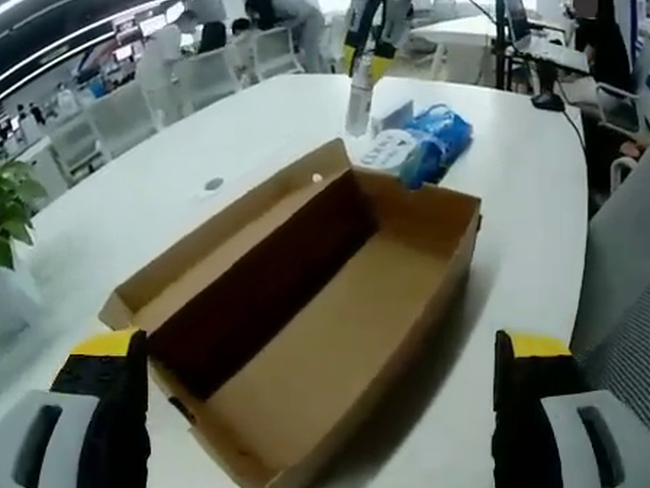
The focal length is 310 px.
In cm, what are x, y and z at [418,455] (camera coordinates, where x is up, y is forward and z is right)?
(-17.1, 19.5, 7.4)

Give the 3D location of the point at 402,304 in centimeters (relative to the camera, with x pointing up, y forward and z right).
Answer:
(-6.2, 30.2, 7.8)

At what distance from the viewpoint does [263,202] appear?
1.447 ft

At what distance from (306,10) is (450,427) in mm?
3257

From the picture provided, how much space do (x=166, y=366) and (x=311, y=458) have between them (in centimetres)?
14.8

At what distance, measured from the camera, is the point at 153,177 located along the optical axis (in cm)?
64.1

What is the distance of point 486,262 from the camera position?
1.041 feet

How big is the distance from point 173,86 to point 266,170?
6.827 feet

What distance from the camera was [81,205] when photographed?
625 millimetres

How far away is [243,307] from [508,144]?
0.521 metres

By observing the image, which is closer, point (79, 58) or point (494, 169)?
point (494, 169)

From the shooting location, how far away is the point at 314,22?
247.7cm

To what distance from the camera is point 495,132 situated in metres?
0.517

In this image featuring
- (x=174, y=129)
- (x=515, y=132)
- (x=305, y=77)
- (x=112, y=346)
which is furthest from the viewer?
(x=305, y=77)

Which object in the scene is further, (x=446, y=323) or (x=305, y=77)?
(x=305, y=77)

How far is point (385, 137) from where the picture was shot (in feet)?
1.380

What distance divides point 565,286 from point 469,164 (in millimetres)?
265

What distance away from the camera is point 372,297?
315 millimetres

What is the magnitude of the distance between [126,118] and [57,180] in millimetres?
1249

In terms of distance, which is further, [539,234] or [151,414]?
[539,234]

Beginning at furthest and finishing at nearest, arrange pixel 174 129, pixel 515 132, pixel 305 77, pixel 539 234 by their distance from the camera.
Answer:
pixel 305 77 > pixel 174 129 > pixel 515 132 > pixel 539 234

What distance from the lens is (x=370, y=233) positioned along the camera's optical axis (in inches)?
14.99

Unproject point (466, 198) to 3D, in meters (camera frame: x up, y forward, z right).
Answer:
(0.040, 0.265, 0.133)
